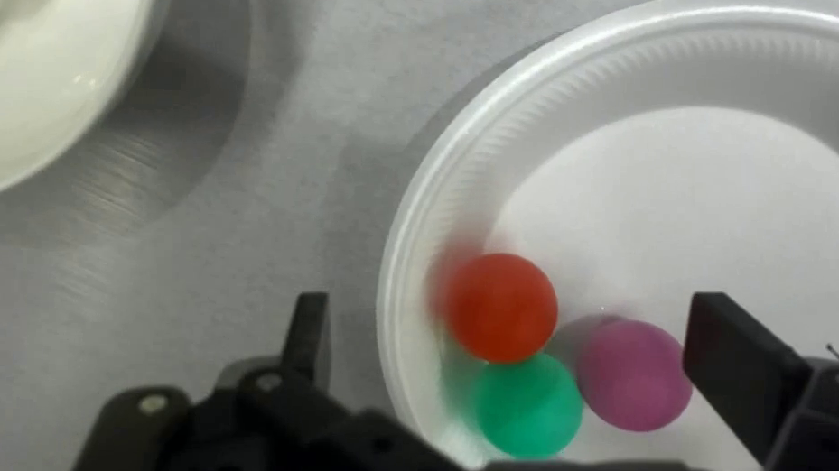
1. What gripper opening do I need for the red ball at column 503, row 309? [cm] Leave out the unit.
4.1
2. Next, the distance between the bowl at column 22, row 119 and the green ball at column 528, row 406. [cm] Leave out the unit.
20.3
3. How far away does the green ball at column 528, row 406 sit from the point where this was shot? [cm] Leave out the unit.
22.8
